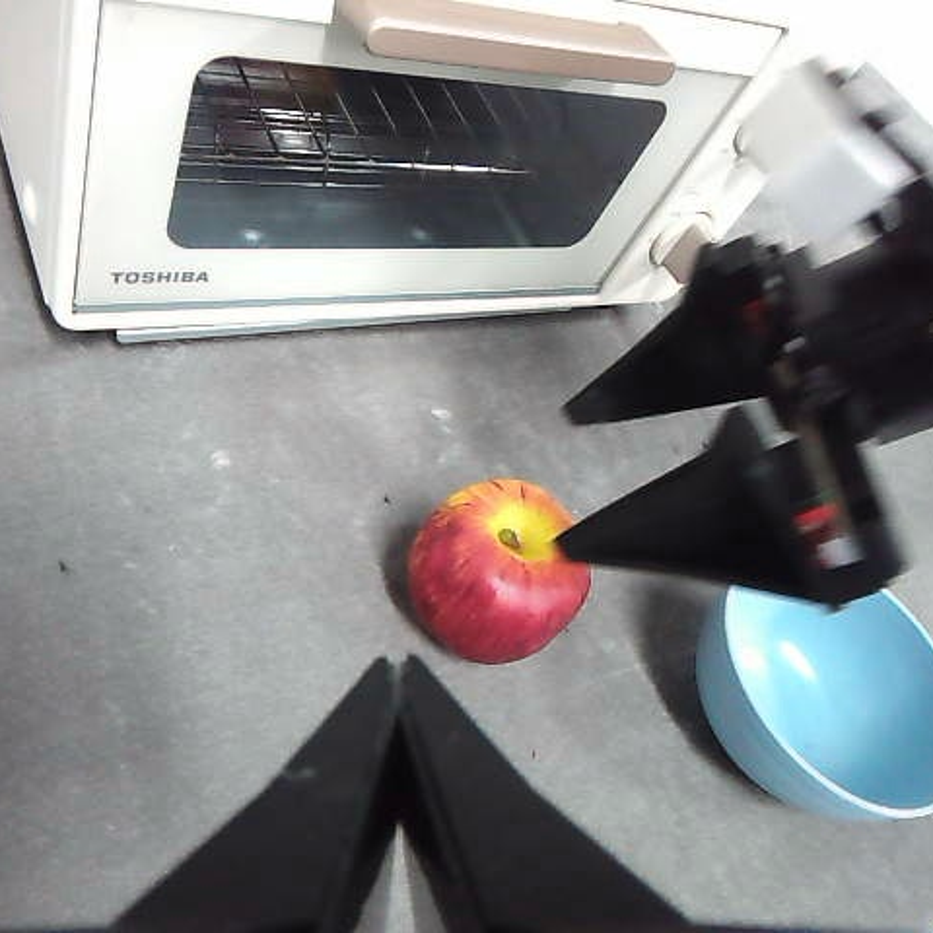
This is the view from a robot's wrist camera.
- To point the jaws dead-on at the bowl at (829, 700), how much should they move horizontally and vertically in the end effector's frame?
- 20.3 cm to the right / 18.1 cm down.
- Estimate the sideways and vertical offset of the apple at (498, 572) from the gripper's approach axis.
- 3.7 cm to the right / 8.5 cm down.
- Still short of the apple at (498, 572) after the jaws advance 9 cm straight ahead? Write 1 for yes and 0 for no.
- 1
